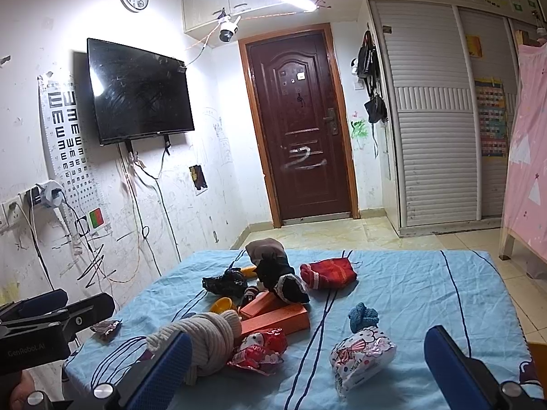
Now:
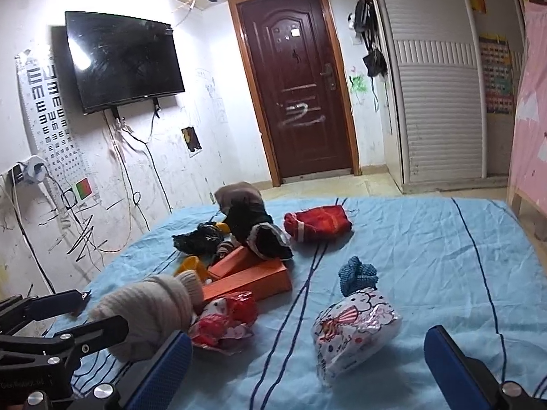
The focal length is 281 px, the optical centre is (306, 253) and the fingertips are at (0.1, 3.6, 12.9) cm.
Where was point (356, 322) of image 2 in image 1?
[364, 350]
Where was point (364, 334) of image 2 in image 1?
[370, 358]
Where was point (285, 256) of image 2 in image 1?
[304, 301]
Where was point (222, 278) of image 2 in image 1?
[253, 317]
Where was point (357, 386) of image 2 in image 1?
[364, 397]
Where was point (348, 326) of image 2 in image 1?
[359, 353]
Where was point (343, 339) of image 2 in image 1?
[355, 362]
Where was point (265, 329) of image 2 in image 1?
[291, 357]
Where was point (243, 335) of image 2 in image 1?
[276, 361]
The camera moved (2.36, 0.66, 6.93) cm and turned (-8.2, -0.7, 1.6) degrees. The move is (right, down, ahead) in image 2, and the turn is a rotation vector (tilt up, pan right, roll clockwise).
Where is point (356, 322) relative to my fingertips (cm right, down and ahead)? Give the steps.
Match in image 1: (364, 350)
Lens distortion: too large to triangulate
Depth by eye ~ 15.7 cm
Right of the camera ~ 2.9 cm
Down from the camera ~ 4.0 cm
From the fingertips = (right, down, depth) - fingertips = (2.9, 4.0, 15.7) - (0.1, 3.6, 12.9) = (2.8, 0.4, 2.8) cm
Between the fingers? no
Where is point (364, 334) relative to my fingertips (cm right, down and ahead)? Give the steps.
Match in image 1: (370, 358)
Lens distortion: too large to triangulate
Depth by eye ~ 14.9 cm
Right of the camera ~ 3.2 cm
Down from the camera ~ 4.5 cm
From the fingertips = (right, down, depth) - fingertips = (3.2, 4.5, 14.9) - (0.1, 3.6, 12.9) = (3.1, 0.9, 2.0) cm
Between the fingers? no
